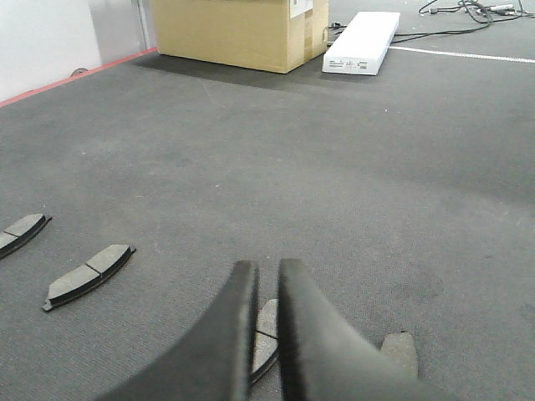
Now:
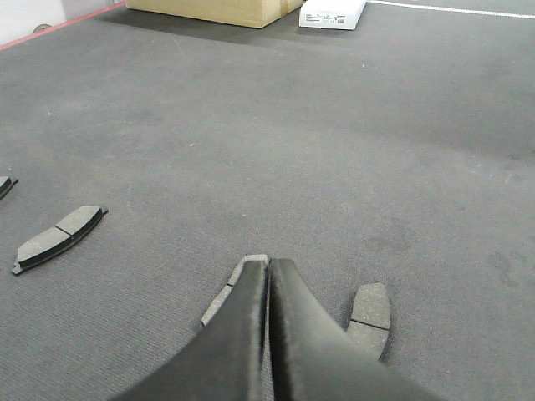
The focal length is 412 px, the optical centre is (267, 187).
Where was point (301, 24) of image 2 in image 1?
[324, 70]
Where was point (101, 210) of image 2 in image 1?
[130, 249]
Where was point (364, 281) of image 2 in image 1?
[390, 330]
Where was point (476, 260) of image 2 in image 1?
[506, 311]
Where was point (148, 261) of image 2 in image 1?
[173, 301]
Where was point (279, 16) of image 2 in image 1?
[303, 62]
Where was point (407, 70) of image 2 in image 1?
[430, 115]
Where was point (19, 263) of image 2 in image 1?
[50, 300]
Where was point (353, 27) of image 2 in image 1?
[375, 72]
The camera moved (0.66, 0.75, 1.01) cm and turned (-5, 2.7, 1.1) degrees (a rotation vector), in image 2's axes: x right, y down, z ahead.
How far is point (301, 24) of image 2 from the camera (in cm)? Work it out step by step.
Match in image 1: (324, 70)
Lens distortion: small
Without the rotation = (324, 70) rotated by (5, -2.7, -1.1) degrees = (303, 30)
Shift in y = 30 - 24 = 6 px, too small to triangulate
Estimated depth ≈ 104.0 cm
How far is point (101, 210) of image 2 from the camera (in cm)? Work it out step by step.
Match in image 1: (130, 249)
Lens distortion: small
Without the rotation = (130, 249) rotated by (5, -2.7, -1.1) degrees = (110, 216)
Shift in x = 110 - 101 = 9 px, too small to triangulate
Estimated depth ≈ 48.7 cm
